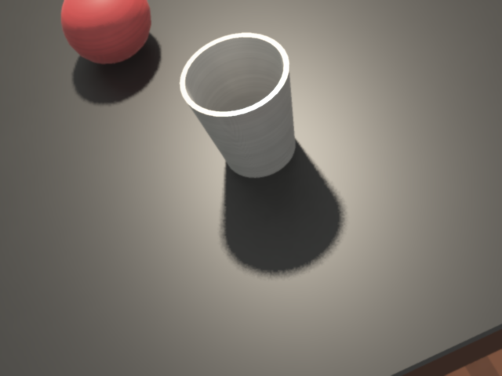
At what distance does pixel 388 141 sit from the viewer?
675 mm

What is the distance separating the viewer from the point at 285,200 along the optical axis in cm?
66.5

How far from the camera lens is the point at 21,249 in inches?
27.22

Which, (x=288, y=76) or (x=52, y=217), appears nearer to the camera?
(x=288, y=76)

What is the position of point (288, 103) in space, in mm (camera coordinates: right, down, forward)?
(24, -55, 642)

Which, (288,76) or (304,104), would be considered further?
(304,104)

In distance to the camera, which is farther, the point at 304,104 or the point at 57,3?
the point at 57,3

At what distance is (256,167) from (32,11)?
29.7cm

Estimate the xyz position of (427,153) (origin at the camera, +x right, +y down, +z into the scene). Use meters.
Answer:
(0.119, -0.024, 0.662)

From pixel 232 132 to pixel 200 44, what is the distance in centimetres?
16.6

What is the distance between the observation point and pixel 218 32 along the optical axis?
780 millimetres

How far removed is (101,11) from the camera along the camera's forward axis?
0.736 meters

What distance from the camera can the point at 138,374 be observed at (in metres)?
0.609

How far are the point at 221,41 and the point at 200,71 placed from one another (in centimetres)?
2.4

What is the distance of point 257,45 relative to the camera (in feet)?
2.153

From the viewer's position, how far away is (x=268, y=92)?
0.684 m

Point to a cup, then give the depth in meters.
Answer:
(238, 87), 0.685 meters

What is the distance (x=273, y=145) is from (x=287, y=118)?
0.066 ft
